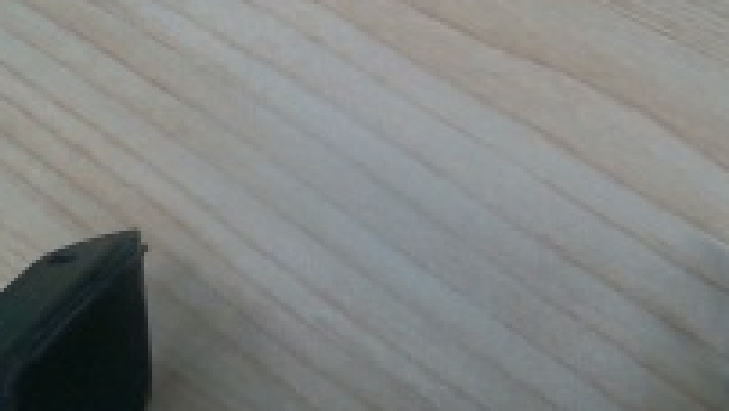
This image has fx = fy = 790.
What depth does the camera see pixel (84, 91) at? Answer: 13.8 cm
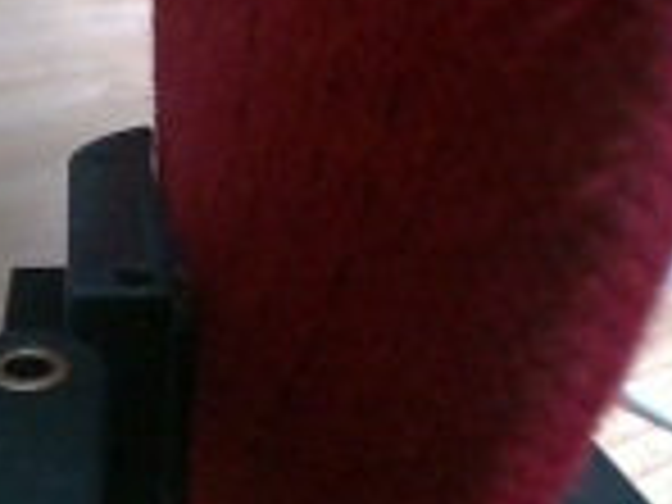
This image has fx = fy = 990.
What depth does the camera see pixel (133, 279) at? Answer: 8.4 cm
